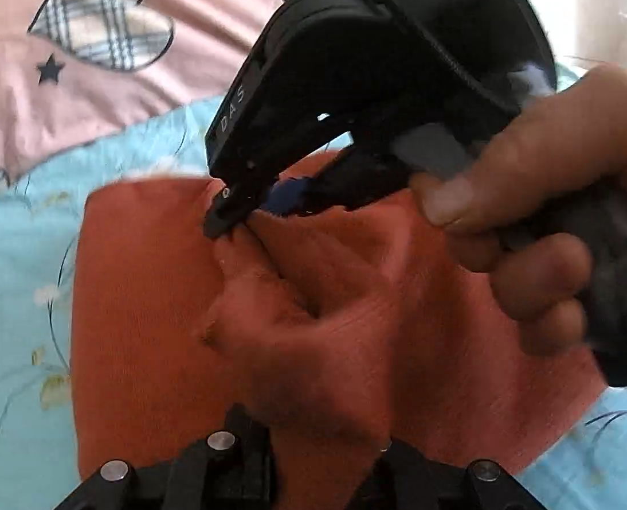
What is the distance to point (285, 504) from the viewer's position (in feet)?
0.224

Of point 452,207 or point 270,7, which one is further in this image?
point 270,7

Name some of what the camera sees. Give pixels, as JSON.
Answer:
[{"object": "rust-orange knit garment", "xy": [169, 309]}]

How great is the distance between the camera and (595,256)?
68mm

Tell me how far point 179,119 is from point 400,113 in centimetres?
42.0

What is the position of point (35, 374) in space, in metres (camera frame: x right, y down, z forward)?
(-0.208, 0.086, 0.194)

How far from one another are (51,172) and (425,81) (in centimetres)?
49.0

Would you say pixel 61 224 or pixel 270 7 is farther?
pixel 270 7

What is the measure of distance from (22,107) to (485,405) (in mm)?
581

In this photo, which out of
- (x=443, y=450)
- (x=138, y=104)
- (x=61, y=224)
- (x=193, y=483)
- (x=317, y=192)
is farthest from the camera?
(x=138, y=104)

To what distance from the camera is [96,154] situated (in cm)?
39.7

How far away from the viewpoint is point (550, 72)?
0.081m

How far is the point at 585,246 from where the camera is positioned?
2.76 inches

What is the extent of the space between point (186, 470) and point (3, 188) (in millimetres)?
562

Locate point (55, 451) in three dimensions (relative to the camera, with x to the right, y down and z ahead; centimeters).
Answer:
(-16.3, 12.1, 15.3)

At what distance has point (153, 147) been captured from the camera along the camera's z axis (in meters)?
0.404

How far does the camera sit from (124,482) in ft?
0.188

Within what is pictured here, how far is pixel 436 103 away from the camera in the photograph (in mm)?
93
